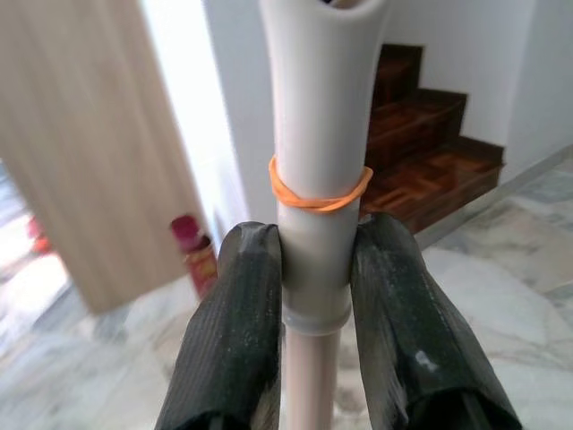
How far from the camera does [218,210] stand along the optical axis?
3.292 feet

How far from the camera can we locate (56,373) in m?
1.012

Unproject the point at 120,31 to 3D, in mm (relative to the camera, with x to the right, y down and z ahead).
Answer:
(-406, -438, 872)

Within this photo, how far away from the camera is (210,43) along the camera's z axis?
2.041 ft

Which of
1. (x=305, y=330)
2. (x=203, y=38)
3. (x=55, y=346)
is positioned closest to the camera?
(x=305, y=330)

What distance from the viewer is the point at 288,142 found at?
73 mm

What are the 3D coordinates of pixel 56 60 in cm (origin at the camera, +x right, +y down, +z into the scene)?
(-53.9, -35.6, 84.3)

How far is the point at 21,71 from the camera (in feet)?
2.706

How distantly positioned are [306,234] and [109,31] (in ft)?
3.258

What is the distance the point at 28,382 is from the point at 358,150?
126.6cm

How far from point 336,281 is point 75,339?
126.7 centimetres

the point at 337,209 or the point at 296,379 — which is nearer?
the point at 337,209

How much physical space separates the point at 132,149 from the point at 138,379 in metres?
0.619

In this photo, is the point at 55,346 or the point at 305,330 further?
the point at 55,346

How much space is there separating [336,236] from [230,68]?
2.023 ft

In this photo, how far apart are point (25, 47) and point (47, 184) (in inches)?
12.70

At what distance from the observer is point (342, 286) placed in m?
0.096

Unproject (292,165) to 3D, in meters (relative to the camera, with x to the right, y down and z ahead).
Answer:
(0.001, -0.010, 0.076)

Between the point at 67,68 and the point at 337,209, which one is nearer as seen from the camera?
the point at 337,209

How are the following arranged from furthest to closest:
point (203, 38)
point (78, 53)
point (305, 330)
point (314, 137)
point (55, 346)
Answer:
point (55, 346) > point (78, 53) > point (203, 38) > point (305, 330) > point (314, 137)

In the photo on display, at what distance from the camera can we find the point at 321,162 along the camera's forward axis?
74mm

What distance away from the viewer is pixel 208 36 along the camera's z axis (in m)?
0.617

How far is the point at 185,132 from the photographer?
3.239ft
